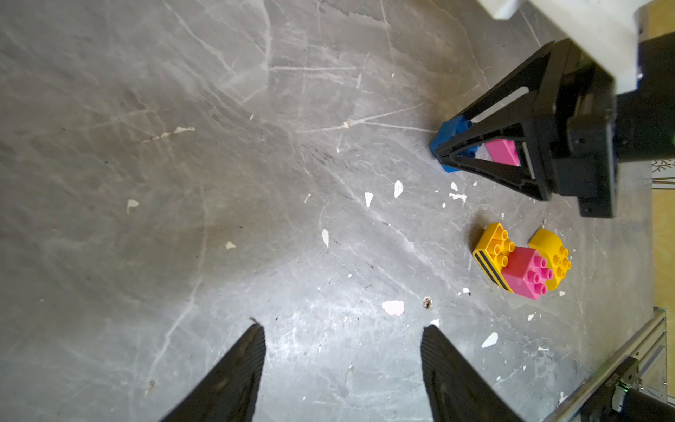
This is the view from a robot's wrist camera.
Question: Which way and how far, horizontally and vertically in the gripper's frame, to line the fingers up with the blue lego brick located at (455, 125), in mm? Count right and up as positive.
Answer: [92, 56]

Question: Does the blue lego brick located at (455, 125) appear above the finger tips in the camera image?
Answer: yes

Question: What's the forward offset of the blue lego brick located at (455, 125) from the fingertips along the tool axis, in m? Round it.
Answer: 0.13

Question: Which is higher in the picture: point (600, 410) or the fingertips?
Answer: the fingertips

